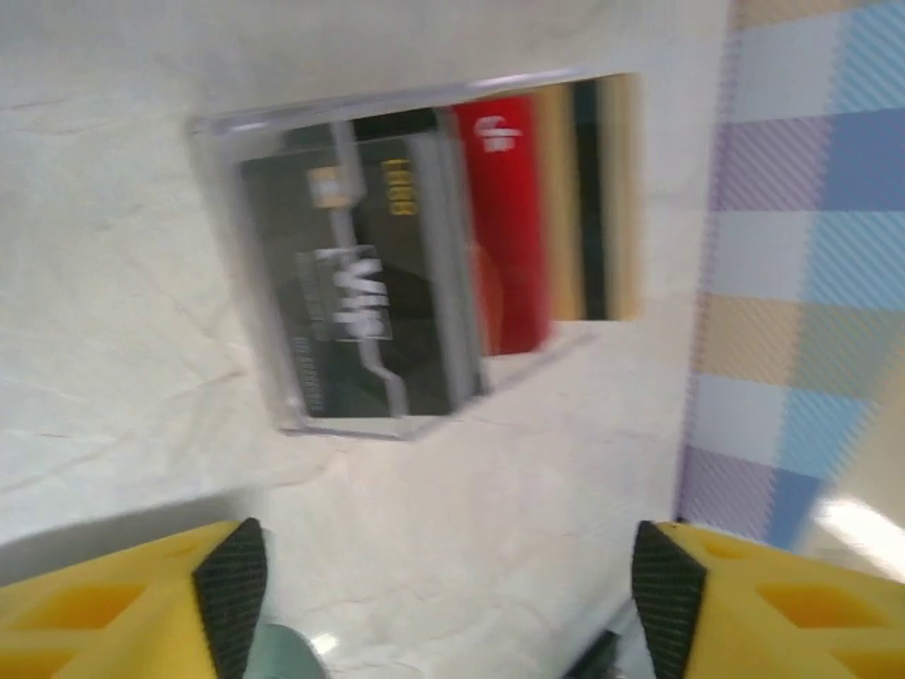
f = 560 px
In the camera view, does sliding the black VIP card at (354,304) away from the red card at (505,225) mean moving it left or right? Answer: Left
If the red card at (505,225) is dragged toward the black VIP card at (354,304), which side of the red card at (505,225) trails, right or left? Answer: Right
